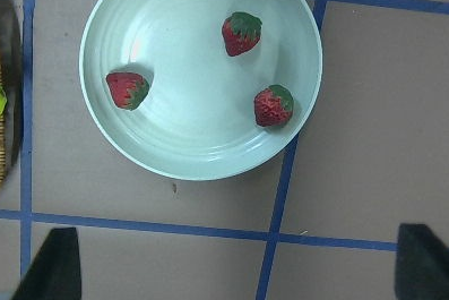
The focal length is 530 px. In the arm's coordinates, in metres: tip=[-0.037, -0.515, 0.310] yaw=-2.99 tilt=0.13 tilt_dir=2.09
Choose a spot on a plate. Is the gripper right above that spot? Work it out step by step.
Plate: at (190, 8)
Going straight down, the gripper lands at: (203, 39)
Error right in the image ≈ -0.010 m
Error up in the image ≈ 0.027 m
Image right, in the arm's axes = (cos(yaw), sin(yaw)) = (cos(-2.99), sin(-2.99)) = (-0.989, -0.151)
Image up, in the arm's axes = (-sin(yaw), cos(yaw)) = (0.151, -0.989)
Move = error right · image right + error up · image up = -0.010 · (-0.989, -0.151) + 0.027 · (0.151, -0.989) = (0.014, -0.025) m
Goal = tip + move = (-0.037, -0.515) + (0.014, -0.025) = (-0.023, -0.540) m
Distance to move = √(0.014² + (-0.025)²) = 0.029 m
Lined up (within 0.02 m)? 0.029 ≥ 0.02, so no
